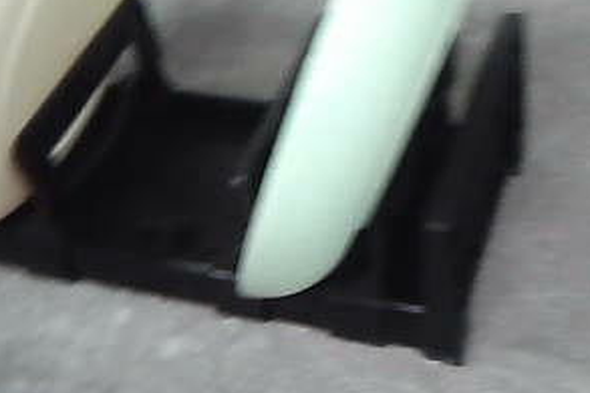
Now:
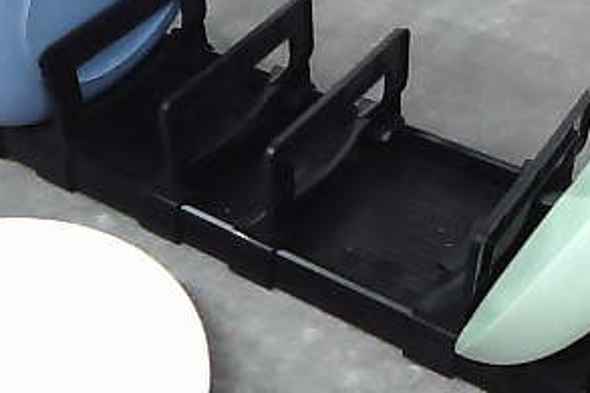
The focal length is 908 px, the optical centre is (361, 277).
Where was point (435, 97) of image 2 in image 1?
[206, 57]
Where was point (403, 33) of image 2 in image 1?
out of view
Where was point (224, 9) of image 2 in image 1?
out of view
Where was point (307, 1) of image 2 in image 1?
out of view
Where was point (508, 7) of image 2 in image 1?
out of view
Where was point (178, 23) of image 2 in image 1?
out of view
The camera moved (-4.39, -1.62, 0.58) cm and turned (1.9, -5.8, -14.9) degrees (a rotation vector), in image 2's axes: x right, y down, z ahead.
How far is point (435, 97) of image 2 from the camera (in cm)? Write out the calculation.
Same point in image 1: (206, 57)
Lens distortion: small
Without the rotation = (206, 57) rotated by (-1.9, 5.8, 14.9) degrees = (356, 70)
Parallax in x = 356 − 435 = -79 px
Pixels from centre = 356 − 361 = -5 px
Depth = (focal length × move right − pixels from centre × move ahead) / parallax = (908 × (-4.39) − (-5) × 0.58) / (-79) = (-3986.12 − (-2.9)) / (-79) = -3983.22 / (-79) = 50.4 cm
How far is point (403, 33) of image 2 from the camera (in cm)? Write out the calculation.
Same point in image 1: out of view, so can't triangulate
Depth by eye ≈ 41.3 cm
